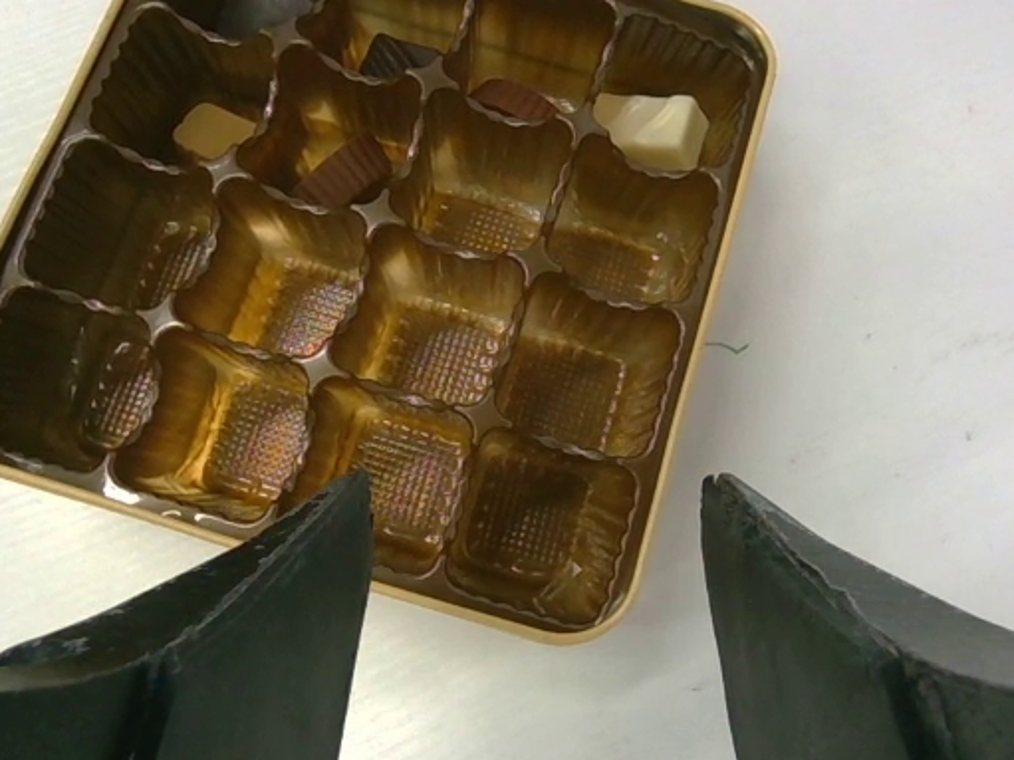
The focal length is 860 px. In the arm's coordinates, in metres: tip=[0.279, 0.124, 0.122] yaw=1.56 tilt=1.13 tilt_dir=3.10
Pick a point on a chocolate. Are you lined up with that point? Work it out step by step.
Chocolate: at (352, 173)
Spot straight below the gripper: (514, 537)
Offset right in the picture: about -0.050 m
Offset up in the picture: about 0.102 m
Picture right, in the arm's axes = (cos(yaw), sin(yaw)) = (cos(1.56), sin(1.56)) = (0.011, 1.000)
Picture up, in the arm's axes = (-sin(yaw), cos(yaw)) = (-1.000, 0.011)
Move = offset right * picture right + offset up * picture up = -0.050 * (0.011, 1.000) + 0.102 * (-1.000, 0.011) = (-0.103, -0.049) m
Goal = tip + move = (0.279, 0.124) + (-0.103, -0.049) = (0.176, 0.075) m
Distance to move = sqrt((-0.103)^2 + (-0.049)^2) = 0.114 m
Lined up (within 0.02 m)? 0.114 >= 0.02, so no
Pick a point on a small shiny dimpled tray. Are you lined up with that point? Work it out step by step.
Small shiny dimpled tray: at (334, 68)
Spot straight below the gripper: (514, 537)
Offset right in the picture: about -0.053 m
Offset up in the picture: about 0.124 m
Picture right, in the arm's axes = (cos(yaw), sin(yaw)) = (cos(1.56), sin(1.56)) = (0.011, 1.000)
Picture up, in the arm's axes = (-sin(yaw), cos(yaw)) = (-1.000, 0.011)
Move = offset right * picture right + offset up * picture up = -0.053 * (0.011, 1.000) + 0.124 * (-1.000, 0.011) = (-0.125, -0.052) m
Goal = tip + move = (0.279, 0.124) + (-0.125, -0.052) = (0.154, 0.072) m
Distance to move = sqrt((-0.125)^2 + (-0.052)^2) = 0.135 m
Lined up (within 0.02 m)? 0.135 >= 0.02, so no
